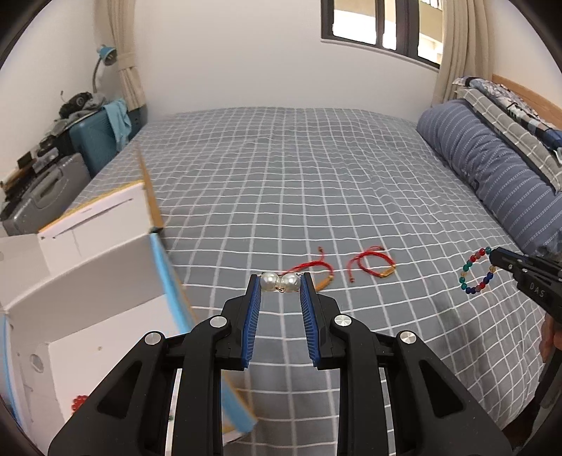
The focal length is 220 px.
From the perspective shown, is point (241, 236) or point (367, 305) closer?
point (367, 305)

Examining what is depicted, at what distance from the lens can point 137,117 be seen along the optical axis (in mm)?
910

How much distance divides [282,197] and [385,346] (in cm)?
45.7

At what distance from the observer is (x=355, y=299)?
29.5cm

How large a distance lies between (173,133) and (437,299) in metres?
1.096

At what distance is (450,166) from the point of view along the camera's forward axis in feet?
2.267

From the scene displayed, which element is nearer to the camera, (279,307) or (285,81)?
(279,307)

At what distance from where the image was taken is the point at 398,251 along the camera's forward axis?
1.206ft

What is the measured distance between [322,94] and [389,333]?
3.562 feet

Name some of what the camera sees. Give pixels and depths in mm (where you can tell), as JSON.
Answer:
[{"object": "open white box", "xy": [88, 281]}, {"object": "teal case", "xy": [98, 140]}, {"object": "grey checked bedspread", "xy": [316, 182], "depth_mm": 559}, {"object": "red bead bracelet", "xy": [79, 402]}, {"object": "blue striped bolster", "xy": [492, 175]}]

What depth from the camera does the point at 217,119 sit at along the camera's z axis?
0.890 m

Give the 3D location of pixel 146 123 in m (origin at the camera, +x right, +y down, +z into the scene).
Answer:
(-0.799, -0.642, 1.005)

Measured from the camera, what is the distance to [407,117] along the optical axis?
958 mm

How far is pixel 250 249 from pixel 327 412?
0.284 meters

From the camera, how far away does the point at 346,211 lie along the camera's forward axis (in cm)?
46.4

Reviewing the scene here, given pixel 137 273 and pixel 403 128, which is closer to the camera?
pixel 137 273

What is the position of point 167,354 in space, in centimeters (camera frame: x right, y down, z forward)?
(-4.0, 4.4, 6.0)

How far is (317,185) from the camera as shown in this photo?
1.799 ft
